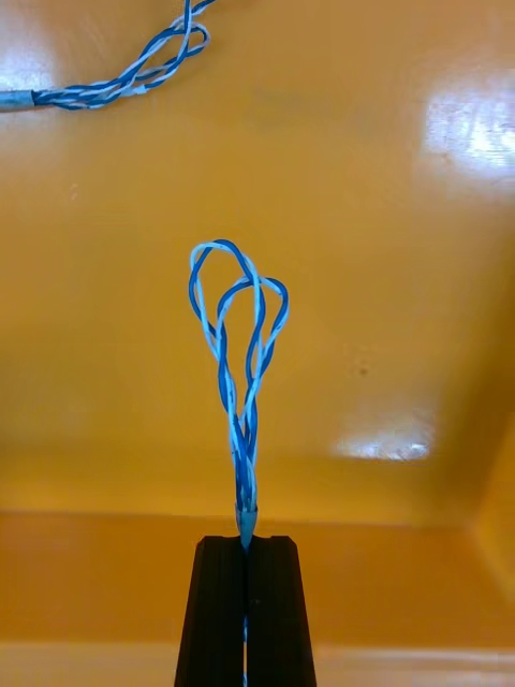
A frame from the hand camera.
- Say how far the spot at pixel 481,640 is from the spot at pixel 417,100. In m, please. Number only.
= 0.231
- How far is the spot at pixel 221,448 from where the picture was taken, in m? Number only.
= 0.213
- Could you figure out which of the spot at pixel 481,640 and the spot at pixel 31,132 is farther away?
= spot at pixel 481,640
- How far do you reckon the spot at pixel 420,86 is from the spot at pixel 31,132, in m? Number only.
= 0.144
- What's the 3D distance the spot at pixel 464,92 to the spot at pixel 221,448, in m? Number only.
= 0.183
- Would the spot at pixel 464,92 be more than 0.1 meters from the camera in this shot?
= yes
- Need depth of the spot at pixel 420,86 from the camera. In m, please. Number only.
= 0.154
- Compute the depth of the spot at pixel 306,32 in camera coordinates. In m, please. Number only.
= 0.146
